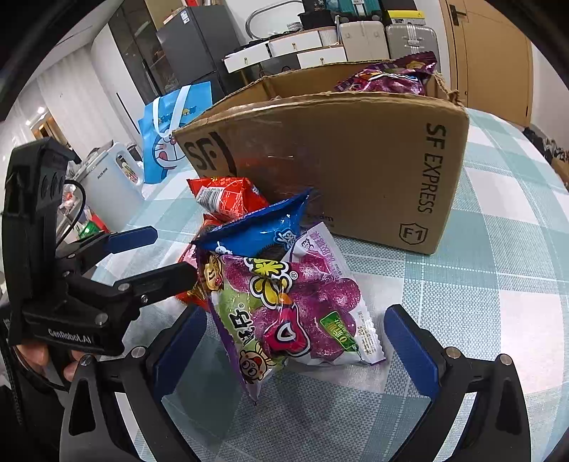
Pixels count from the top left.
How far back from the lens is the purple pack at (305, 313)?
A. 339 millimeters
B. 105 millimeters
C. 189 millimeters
B
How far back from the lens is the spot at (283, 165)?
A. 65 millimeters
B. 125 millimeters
B
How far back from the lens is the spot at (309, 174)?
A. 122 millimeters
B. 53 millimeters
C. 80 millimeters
A
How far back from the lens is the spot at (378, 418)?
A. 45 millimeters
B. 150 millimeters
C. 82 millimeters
C
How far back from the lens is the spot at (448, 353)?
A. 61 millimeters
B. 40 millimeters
A
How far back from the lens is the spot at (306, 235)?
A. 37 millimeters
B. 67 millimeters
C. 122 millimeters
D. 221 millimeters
C
